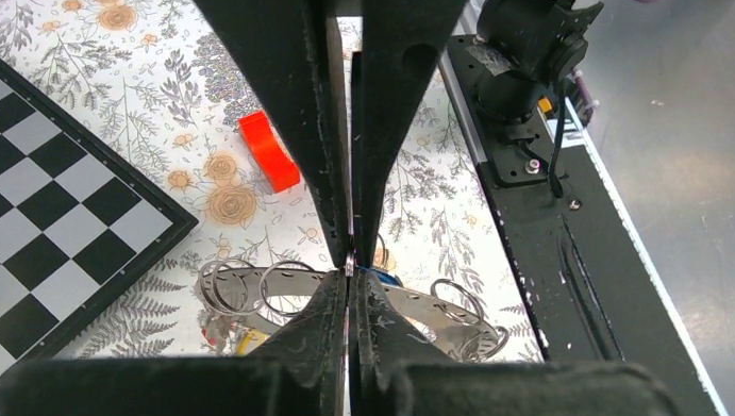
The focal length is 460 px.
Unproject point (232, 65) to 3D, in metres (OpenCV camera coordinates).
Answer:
(-0.144, -0.152, 0.489)

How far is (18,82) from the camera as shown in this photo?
426 millimetres

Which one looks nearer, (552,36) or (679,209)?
(552,36)

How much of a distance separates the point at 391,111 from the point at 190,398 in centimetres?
8.0

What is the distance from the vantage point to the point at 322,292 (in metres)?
0.115

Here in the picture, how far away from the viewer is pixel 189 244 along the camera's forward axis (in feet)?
1.272

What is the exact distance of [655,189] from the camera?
46.0 centimetres

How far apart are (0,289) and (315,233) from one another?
0.243 metres

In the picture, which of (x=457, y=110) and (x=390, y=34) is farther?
(x=457, y=110)

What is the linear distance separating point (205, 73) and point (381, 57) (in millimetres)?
442

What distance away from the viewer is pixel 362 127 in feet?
0.342

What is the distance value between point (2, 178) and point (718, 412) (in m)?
0.615

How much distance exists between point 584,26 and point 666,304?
24.8 cm

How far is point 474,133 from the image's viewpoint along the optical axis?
47.3 centimetres

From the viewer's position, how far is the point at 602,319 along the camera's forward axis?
1.273 feet

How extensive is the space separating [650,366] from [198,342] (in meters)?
0.364

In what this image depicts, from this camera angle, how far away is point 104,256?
0.354m

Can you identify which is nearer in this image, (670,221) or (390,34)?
(390,34)

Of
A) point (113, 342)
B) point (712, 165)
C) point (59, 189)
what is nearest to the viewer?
point (113, 342)

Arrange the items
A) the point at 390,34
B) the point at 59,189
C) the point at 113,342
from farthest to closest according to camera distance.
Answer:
the point at 59,189
the point at 113,342
the point at 390,34

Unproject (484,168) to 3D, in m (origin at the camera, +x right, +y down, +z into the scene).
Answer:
(0.115, -0.038, 0.453)

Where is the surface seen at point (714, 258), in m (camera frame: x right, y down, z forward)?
(0.324, 0.047, 0.427)

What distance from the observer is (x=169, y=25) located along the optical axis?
0.511 meters
